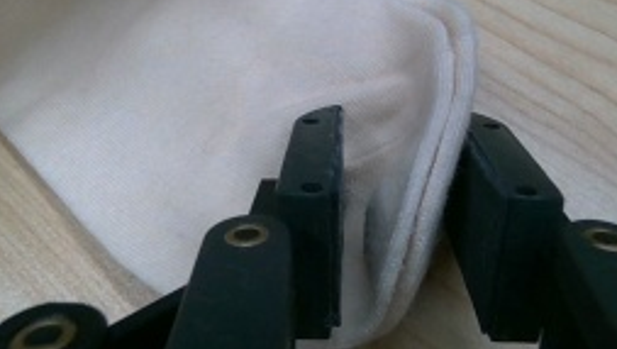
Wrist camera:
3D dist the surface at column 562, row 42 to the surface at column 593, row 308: 0.09 m.
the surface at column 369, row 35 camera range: 0.11 m.
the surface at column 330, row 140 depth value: 0.09 m.
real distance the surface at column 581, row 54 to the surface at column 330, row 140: 0.07 m.
